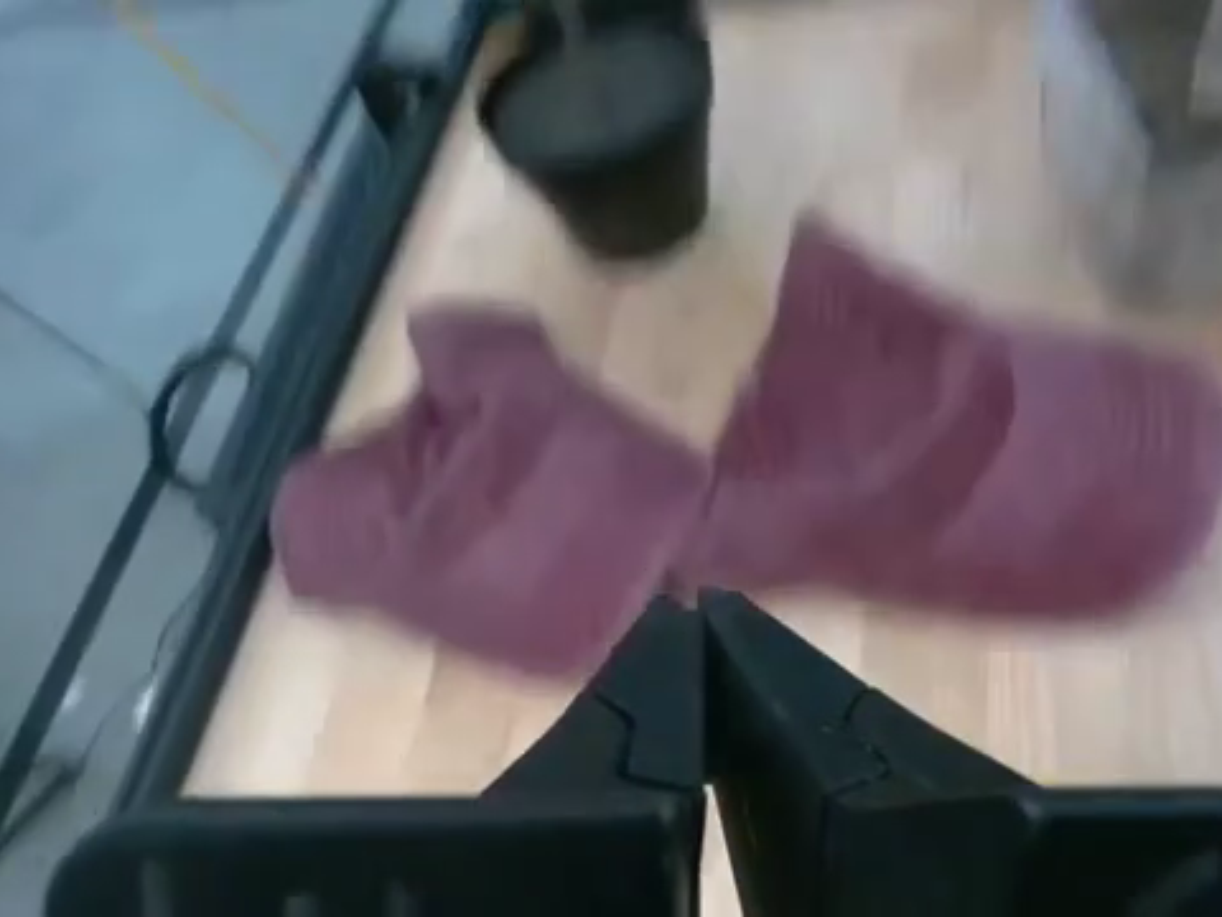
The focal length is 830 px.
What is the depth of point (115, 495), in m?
1.659
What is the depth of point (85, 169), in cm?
246.9
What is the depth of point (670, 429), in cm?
41.3
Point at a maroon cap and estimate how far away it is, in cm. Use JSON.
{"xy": [971, 462], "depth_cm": 31.1}
